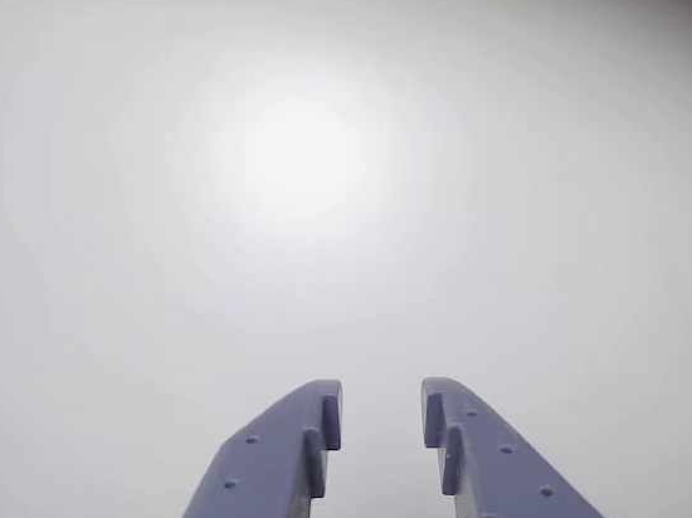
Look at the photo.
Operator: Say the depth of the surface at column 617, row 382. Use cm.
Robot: From the lens, the surface at column 617, row 382 is about 29.2 cm away.
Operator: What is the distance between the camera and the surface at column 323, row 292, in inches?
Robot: Seen from the camera, the surface at column 323, row 292 lies at a depth of 11.7 in.
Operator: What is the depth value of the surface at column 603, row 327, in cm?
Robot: The depth of the surface at column 603, row 327 is 29.4 cm.
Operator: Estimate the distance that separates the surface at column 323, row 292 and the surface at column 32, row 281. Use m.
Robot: Taking depth into account, the surface at column 323, row 292 and the surface at column 32, row 281 are 0.141 m apart.
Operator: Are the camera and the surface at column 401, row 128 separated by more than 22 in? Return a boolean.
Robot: false
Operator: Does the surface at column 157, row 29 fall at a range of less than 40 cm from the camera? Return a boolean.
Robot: true
